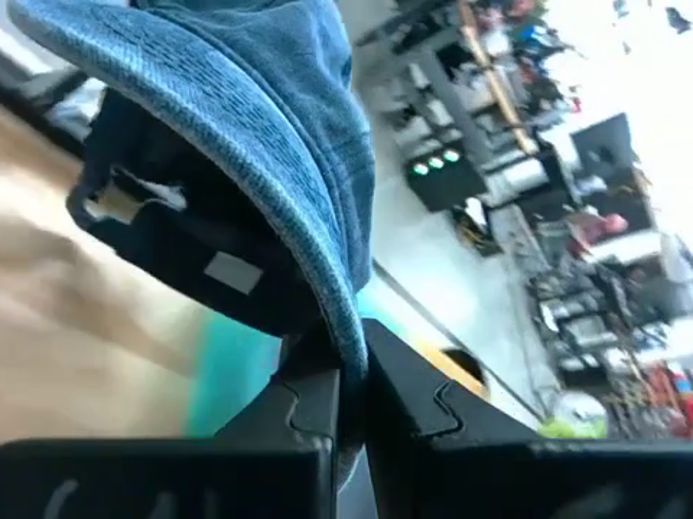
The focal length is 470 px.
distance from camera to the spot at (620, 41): 4.03 m
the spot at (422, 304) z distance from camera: 3.14 m
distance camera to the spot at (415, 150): 4.11 m
